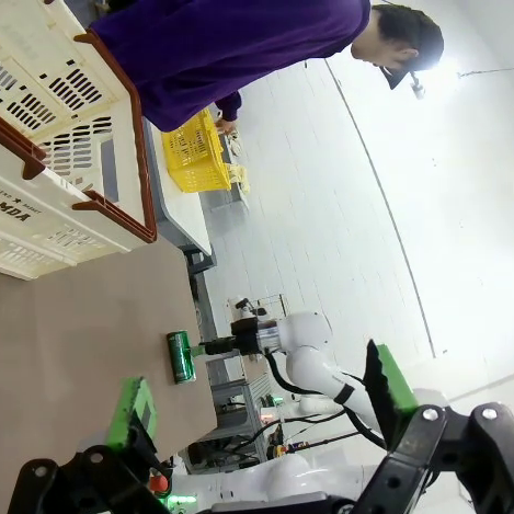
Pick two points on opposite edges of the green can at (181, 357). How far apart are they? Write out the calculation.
Actual size ≈ 12.8 cm
Endpoints: (176, 332), (186, 382)
Size in pixels = √((186 - 176)² + (382 - 332)²) = 51 px
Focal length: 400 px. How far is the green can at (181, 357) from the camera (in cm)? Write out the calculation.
Depth = focal length × actual size / size in pixels = 400 × 12.8 / 51 = 100.4 cm
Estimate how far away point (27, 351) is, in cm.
47.1
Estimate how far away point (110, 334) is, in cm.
70.9
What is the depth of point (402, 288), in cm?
405.7
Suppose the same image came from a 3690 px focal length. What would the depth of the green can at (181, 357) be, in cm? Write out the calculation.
Depth = focal length × actual size / size in pixels = 3690 × 12.8 / 51 = 926.1 cm
